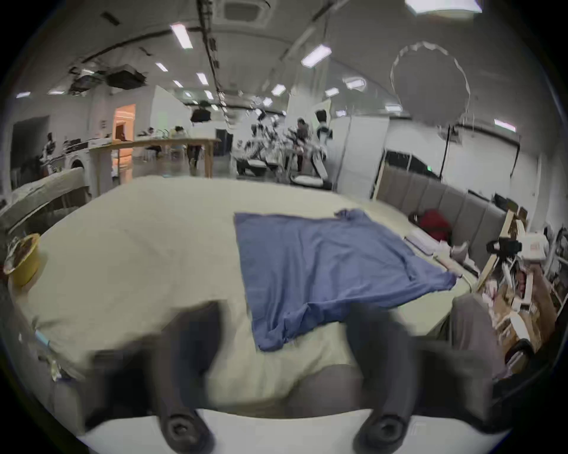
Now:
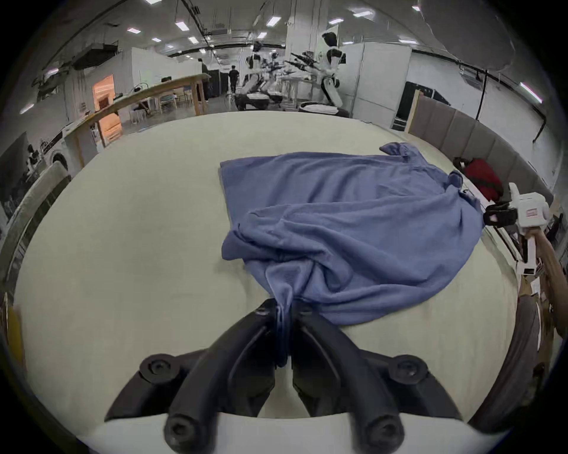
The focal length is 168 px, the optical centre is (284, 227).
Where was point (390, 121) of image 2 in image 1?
[368, 189]
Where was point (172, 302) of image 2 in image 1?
[213, 260]
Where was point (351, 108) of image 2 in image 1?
[336, 179]
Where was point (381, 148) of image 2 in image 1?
[335, 213]
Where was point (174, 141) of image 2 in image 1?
[200, 196]
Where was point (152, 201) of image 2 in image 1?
[196, 227]
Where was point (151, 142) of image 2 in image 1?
[180, 191]
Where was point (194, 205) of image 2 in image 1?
[221, 232]
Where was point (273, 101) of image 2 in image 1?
[270, 169]
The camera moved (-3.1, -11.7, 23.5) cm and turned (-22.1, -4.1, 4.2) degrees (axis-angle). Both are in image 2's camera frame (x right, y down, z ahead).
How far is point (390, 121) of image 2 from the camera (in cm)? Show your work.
In image 1: (368, 189)
Lens distortion: too large to triangulate
Estimated depth ≈ 198.2 cm
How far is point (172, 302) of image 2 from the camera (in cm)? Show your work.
In image 1: (213, 260)
Lens distortion: too large to triangulate
Estimated depth ≈ 11.5 cm
